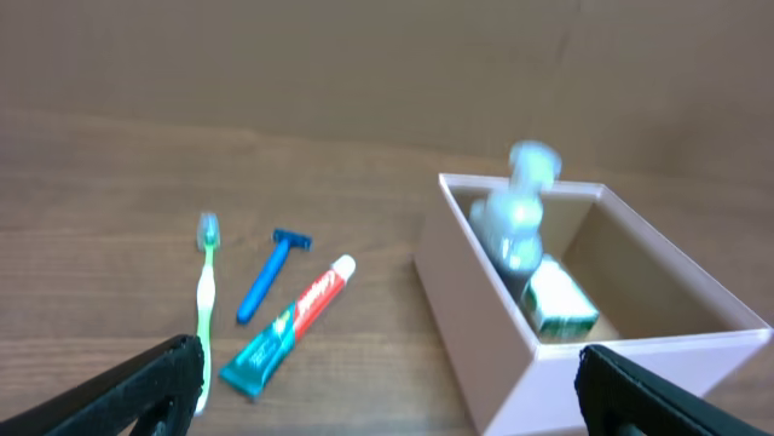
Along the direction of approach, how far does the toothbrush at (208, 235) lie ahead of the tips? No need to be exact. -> 24 centimetres
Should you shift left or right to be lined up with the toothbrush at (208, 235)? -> Left
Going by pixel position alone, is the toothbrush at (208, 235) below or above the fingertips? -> Above
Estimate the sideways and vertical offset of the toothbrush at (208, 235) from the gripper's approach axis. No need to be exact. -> Left: 16 centimetres / down: 10 centimetres
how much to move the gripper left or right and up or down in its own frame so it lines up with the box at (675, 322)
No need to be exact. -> Right: 24 centimetres / down: 15 centimetres
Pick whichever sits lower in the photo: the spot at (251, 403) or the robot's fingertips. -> The spot at (251, 403)
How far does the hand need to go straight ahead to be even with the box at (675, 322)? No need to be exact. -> 18 centimetres
